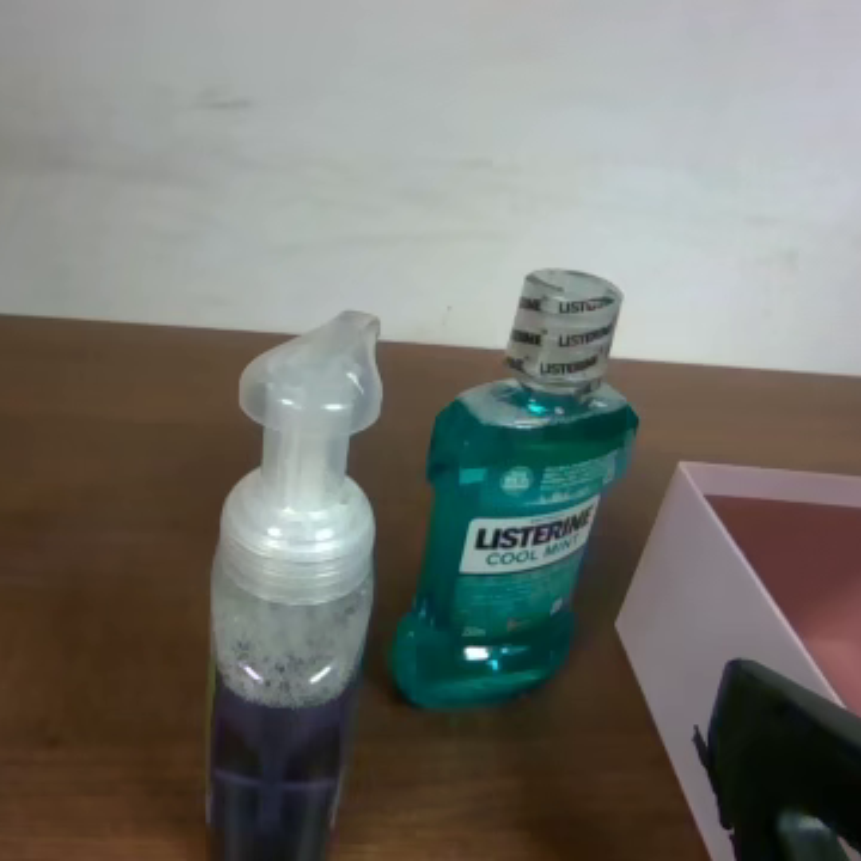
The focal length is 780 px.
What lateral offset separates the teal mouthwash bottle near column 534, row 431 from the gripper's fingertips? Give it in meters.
Right: 0.061 metres

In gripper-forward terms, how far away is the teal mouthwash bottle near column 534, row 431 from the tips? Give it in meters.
About 0.152 metres

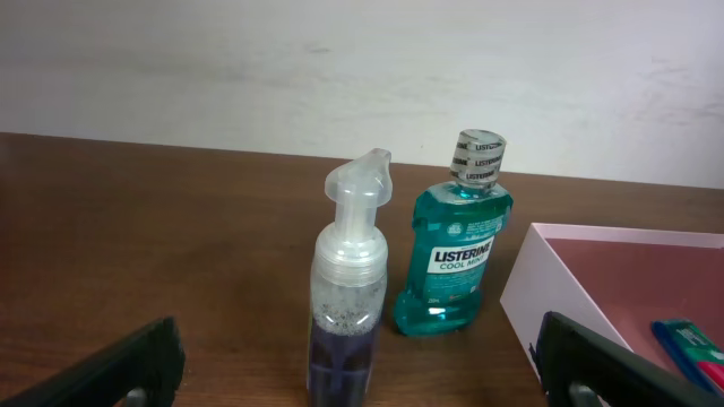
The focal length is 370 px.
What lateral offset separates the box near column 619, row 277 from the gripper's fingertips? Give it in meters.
Right: 0.241 metres

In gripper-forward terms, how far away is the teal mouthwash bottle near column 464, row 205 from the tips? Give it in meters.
About 0.150 metres

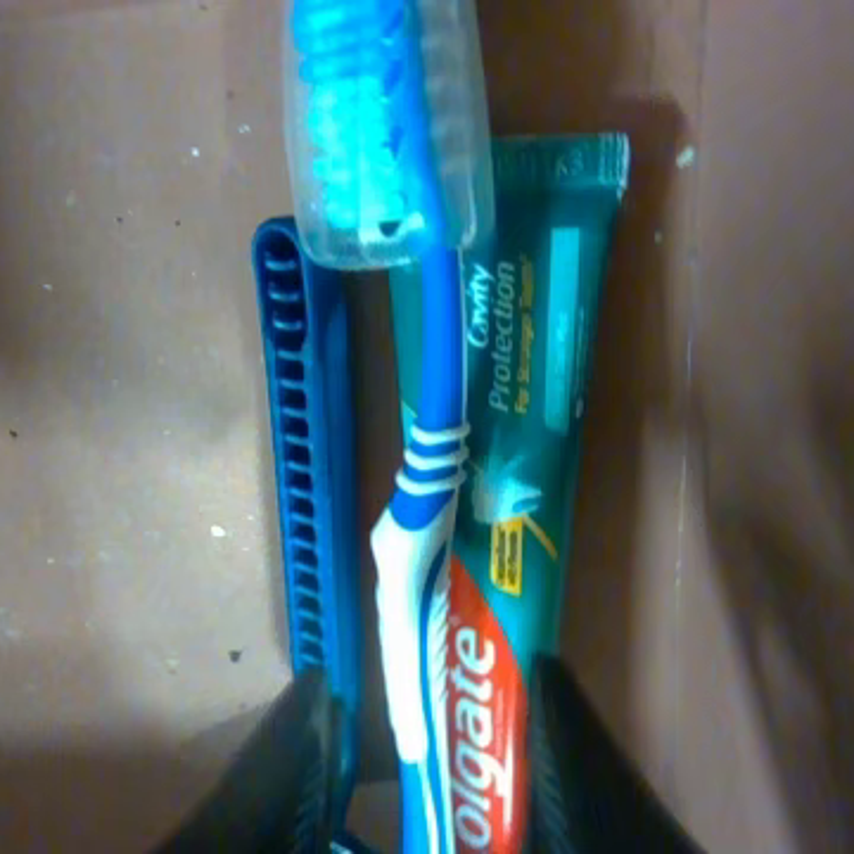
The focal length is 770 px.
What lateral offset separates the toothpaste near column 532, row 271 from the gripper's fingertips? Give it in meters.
Right: 0.017 metres

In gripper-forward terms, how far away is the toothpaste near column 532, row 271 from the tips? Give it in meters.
About 0.029 metres

